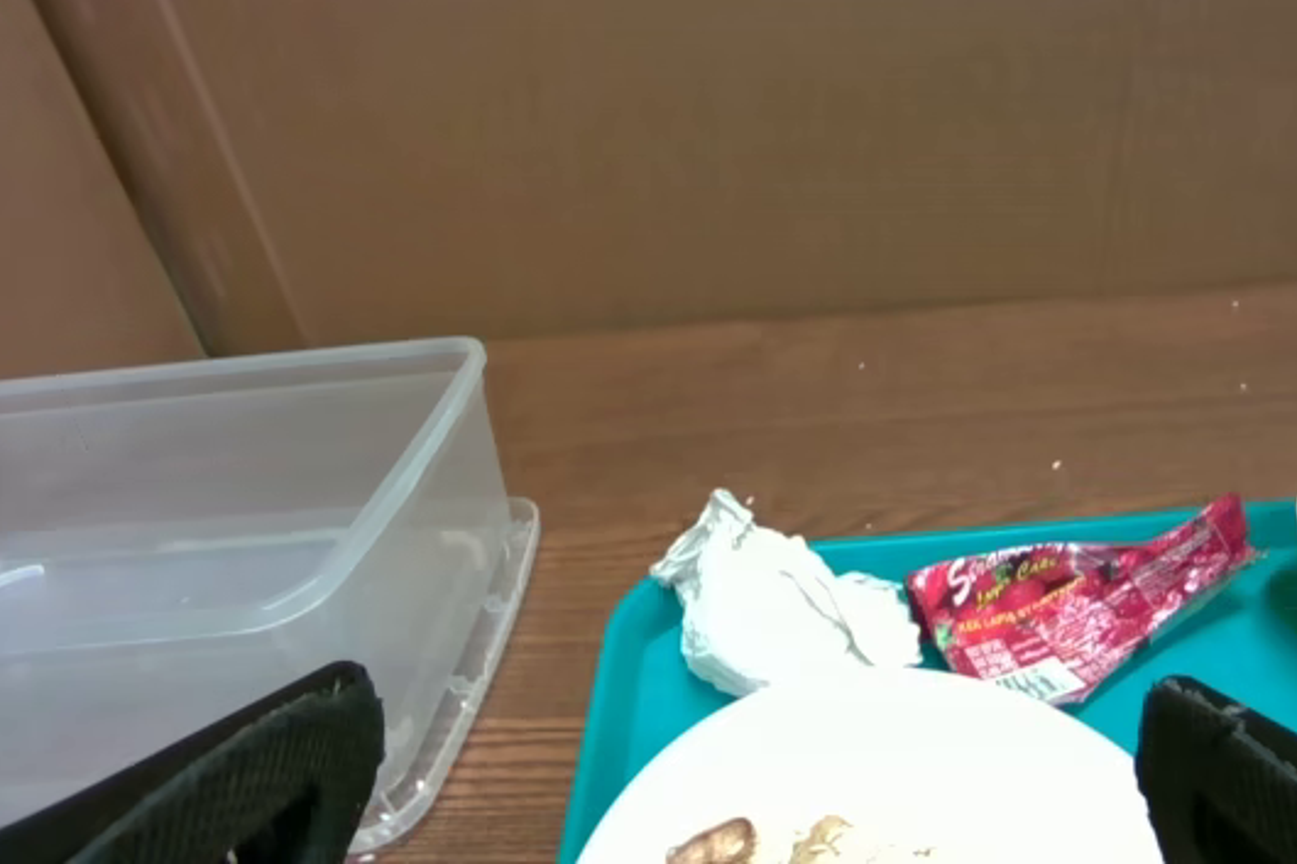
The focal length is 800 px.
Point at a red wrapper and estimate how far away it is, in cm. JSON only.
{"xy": [1041, 615], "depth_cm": 30.3}
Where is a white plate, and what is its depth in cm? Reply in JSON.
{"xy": [916, 752], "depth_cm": 25.6}
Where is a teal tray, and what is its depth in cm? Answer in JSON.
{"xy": [1241, 644], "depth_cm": 29.9}
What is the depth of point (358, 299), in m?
0.643
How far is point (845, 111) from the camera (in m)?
0.542
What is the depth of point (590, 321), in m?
0.639
